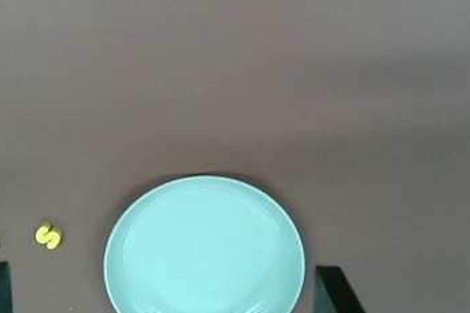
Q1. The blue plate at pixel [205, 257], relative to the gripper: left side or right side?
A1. right

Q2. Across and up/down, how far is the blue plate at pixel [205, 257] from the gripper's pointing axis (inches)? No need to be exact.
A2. right by 1, down by 6

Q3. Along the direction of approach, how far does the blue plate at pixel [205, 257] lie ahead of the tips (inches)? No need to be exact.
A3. 14

